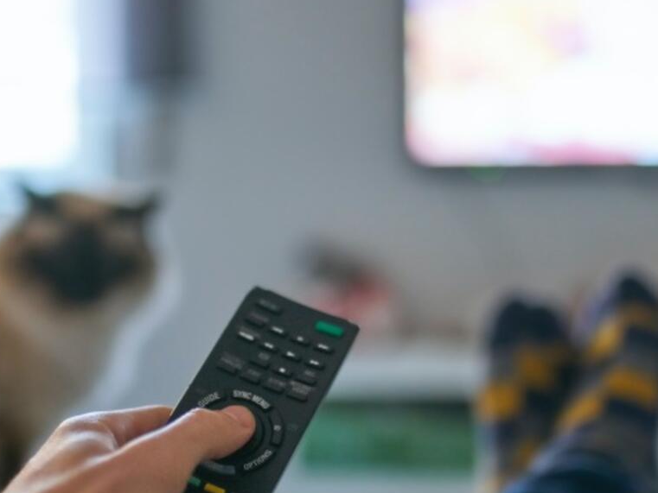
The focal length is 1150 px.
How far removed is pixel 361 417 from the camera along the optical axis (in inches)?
86.5

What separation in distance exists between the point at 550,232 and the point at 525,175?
134mm

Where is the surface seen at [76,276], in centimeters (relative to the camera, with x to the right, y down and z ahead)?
(-32, 4, 146)

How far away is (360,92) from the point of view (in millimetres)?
2473

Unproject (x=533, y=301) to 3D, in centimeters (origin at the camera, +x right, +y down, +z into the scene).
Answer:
(33, 9, 184)

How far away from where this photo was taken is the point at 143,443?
1.69 ft

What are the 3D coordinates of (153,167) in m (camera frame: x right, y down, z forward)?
(-0.38, -0.17, 2.51)

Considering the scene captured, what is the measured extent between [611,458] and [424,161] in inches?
52.4

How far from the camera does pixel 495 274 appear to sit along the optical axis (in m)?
2.46

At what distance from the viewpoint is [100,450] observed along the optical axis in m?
0.52

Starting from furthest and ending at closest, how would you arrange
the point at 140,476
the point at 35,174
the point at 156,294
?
1. the point at 35,174
2. the point at 156,294
3. the point at 140,476

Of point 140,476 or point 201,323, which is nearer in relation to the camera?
point 140,476

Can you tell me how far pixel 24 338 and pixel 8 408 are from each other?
103 millimetres

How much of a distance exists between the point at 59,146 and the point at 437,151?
0.88 meters

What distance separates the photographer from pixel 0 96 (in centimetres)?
259

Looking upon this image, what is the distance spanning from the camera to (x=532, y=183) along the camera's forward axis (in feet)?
8.02

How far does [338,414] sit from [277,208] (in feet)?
1.71

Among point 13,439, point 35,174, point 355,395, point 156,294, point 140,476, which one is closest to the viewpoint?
point 140,476

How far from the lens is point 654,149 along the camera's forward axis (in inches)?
92.2

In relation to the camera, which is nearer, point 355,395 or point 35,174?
point 355,395

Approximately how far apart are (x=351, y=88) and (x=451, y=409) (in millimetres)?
734

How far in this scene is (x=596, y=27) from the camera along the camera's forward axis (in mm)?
2339
